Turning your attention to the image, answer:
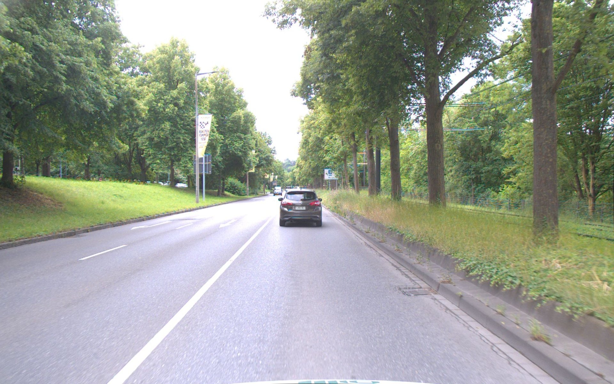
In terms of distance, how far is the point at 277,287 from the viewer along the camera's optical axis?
817 cm

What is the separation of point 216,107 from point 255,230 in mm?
52731

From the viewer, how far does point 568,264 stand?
693 cm

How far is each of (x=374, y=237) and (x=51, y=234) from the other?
10426 mm

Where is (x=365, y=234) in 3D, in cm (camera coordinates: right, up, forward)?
(176, -142, 1712)

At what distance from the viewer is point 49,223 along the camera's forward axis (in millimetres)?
20617

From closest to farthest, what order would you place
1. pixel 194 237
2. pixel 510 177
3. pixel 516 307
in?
pixel 516 307 → pixel 194 237 → pixel 510 177

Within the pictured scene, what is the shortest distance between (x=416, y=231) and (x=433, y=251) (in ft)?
6.61

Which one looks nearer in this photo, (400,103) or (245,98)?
(400,103)

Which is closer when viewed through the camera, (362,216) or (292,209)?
(292,209)

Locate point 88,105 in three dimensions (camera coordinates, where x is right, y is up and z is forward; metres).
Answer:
(-11.31, 4.00, 26.14)

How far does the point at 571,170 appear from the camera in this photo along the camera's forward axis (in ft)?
113

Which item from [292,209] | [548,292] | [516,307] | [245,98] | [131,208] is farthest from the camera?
[245,98]

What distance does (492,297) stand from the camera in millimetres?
6668

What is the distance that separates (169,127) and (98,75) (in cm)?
3202

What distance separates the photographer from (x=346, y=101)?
27.7m

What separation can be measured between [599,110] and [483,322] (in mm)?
28320

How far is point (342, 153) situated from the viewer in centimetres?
4885

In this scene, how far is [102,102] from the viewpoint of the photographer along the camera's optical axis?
938 inches

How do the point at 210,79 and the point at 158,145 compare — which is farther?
the point at 210,79

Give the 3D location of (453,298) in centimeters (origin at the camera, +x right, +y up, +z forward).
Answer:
(201, -148, 731)

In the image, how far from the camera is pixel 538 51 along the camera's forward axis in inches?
362

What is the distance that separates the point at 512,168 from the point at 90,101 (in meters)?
35.8
